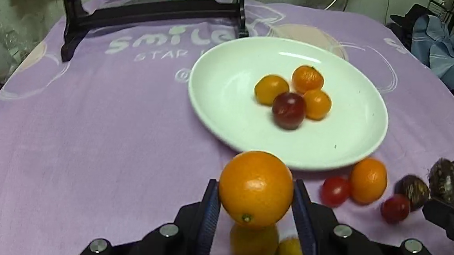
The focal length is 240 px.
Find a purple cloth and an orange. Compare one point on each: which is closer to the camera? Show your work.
Purple cloth: at (97, 145), depth ≈ 22.2 cm
Orange: at (255, 185), depth ≈ 10.0 cm
Comparison: 10.0 < 22.2
Answer: orange
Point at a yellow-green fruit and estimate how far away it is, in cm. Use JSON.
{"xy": [251, 245], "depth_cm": 15.7}
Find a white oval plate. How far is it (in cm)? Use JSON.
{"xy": [225, 76], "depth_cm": 32.2}
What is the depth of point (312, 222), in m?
0.084
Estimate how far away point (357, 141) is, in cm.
26.8
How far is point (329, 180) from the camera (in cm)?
21.6
